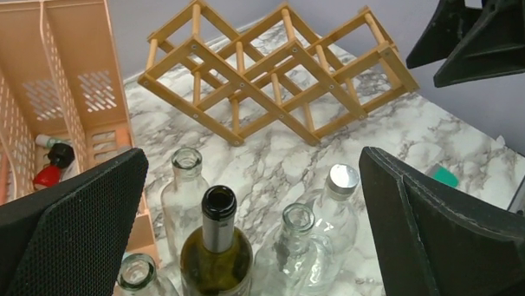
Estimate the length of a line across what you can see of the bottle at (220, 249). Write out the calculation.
True size ≈ 6.7 cm
Opposite edges: (183, 249), (251, 249)
Size in pixels = 251 - 183 = 68 px
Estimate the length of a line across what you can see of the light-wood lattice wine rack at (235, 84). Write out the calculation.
True size ≈ 45.2 cm
Opposite edges: (145, 67), (416, 82)
Size in pixels = sqrt((416 - 145)^2 + (82 - 67)^2) = 271 px
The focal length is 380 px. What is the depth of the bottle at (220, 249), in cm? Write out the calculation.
Depth = focal length * true size / size in pixels = 380 * 6.7 / 68 = 37.4 cm
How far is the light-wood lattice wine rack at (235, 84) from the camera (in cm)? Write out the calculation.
Depth = focal length * true size / size in pixels = 380 * 45.2 / 271 = 63.4 cm
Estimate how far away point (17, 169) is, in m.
0.537
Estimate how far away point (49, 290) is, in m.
0.083
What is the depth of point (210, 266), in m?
0.350
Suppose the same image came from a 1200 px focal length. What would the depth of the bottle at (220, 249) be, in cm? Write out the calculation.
Depth = focal length * true size / size in pixels = 1200 * 6.7 / 68 = 118.2 cm
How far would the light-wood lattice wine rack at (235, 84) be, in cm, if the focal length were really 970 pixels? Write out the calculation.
Depth = focal length * true size / size in pixels = 970 * 45.2 / 271 = 161.8 cm
